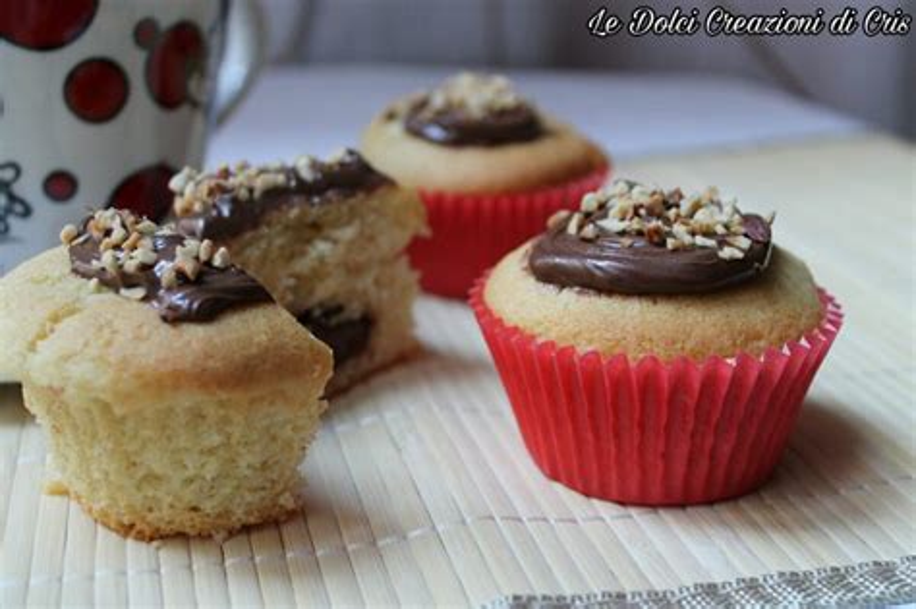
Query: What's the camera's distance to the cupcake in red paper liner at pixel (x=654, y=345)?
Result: about 356 millimetres
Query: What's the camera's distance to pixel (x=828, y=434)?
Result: about 391 millimetres
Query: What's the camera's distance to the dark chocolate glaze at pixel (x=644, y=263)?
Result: about 358 millimetres
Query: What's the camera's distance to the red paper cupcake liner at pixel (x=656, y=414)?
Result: about 361 millimetres
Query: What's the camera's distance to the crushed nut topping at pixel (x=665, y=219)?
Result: about 372 millimetres
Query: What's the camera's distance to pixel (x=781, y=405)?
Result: about 365 millimetres
